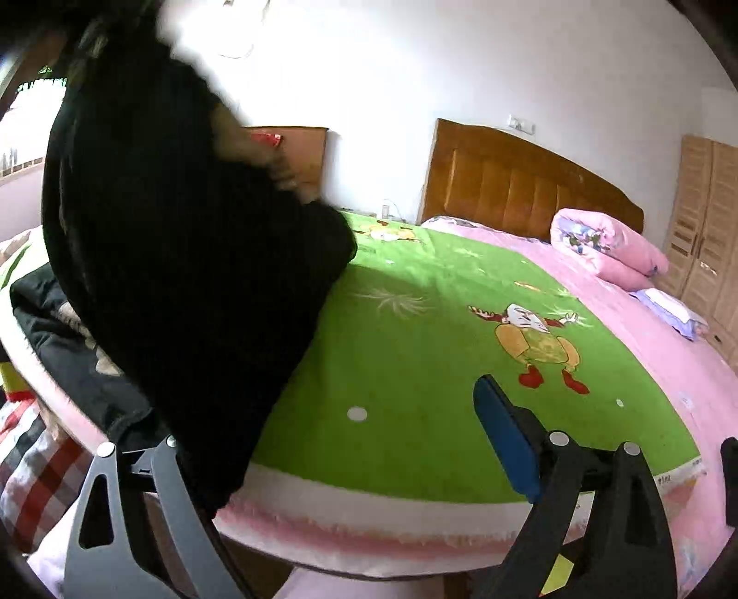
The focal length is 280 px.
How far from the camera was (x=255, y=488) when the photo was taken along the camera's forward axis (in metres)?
0.083

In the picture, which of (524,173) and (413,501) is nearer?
(413,501)

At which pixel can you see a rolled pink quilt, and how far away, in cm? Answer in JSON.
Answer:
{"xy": [608, 248], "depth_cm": 100.3}

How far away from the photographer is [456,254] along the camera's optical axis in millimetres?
434

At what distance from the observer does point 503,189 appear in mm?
1435

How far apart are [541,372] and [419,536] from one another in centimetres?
15.5

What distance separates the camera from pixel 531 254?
1072mm

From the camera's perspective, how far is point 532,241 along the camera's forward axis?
4.540 feet

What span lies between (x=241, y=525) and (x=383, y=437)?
0.239 ft

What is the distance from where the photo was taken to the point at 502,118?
134.4cm

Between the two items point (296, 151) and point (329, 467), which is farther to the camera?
point (296, 151)

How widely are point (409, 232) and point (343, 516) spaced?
0.482 m

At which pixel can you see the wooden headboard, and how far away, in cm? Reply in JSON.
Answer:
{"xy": [520, 188], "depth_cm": 142.3}

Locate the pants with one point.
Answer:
[183, 275]

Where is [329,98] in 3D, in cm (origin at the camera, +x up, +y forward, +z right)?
(121.1, 134.9, -24.9)

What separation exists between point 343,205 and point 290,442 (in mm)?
1687

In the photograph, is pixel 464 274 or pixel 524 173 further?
pixel 524 173

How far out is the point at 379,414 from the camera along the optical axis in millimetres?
128

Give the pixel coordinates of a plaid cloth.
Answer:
(32, 465)

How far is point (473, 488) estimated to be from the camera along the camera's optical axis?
3.78 inches

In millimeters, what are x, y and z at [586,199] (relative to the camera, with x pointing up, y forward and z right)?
(696, 1396, 1420)
